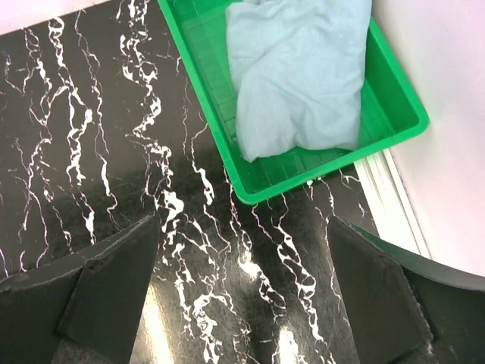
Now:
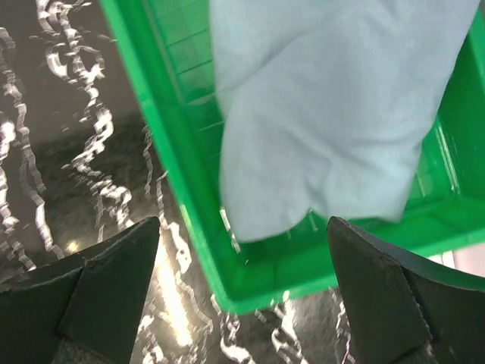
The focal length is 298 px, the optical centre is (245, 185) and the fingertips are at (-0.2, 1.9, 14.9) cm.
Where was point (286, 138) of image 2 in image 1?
[277, 93]
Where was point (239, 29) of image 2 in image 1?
[244, 43]
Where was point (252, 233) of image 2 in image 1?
[259, 151]
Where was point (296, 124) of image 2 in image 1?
[283, 85]
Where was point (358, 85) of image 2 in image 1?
[316, 61]
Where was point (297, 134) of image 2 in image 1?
[283, 90]
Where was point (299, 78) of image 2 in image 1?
[282, 61]
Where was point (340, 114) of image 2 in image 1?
[308, 78]
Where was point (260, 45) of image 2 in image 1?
[257, 50]
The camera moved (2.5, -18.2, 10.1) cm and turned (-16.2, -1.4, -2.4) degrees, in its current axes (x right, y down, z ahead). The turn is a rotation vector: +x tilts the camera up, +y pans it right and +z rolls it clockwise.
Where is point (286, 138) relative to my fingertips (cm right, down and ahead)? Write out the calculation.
In image 1: (277, 93)
Lens distortion: small
With the camera's turn undone = (277, 93) rotated by (16.2, 1.4, 2.4) degrees = (296, -10)
Disparity in y = -10 − 138 = -148 px
Pixels from centre = -10 − 185 = -195 px
Depth = (focal length × move down − pixels from centre × move ahead) ÷ disparity = (298 × (-18.2) − (-195) × 10.1) ÷ (-148) = (-5423.6 − (-1969.5)) ÷ (-148) = -3454.1 ÷ (-148) = 23.3 cm
Right of the camera = (x − centre x) × depth ÷ focal length = (286 − 245) × 23.3 ÷ 298 = 3.2 cm
Down from the camera = (y − centre y) × depth ÷ focal length = (138 − 185) × 23.3 ÷ 298 = -3.7 cm
Offset = (right, down, depth) − fingertips = (3.2, -3.7, 23.3) − (-0.2, 1.9, 14.9) = (3.4, -5.6, 8.4) cm
Between the fingers? no
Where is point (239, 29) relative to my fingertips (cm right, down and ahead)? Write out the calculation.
In image 1: (244, 43)
Lens distortion: small
With the camera's turn undone = (244, 43) rotated by (16.2, 1.4, 2.4) degrees = (261, -80)
Disparity in y = -80 − 29 = -109 px
Pixels from centre = -80 − 185 = -265 px
Depth = (focal length × move down − pixels from centre × move ahead) ÷ disparity = (298 × (-18.2) − (-265) × 10.1) ÷ (-109) = (-5423.6 − (-2676.5)) ÷ (-109) = -2747.1 ÷ (-109) = 25.2 cm
Right of the camera ≈ -0.6 cm
Down from the camera ≈ -13.4 cm
Offset = (right, down, depth) − fingertips = (-0.6, -13.4, 25.2) − (-0.2, 1.9, 14.9) = (-0.4, -15.3, 10.3) cm
Between the fingers? no
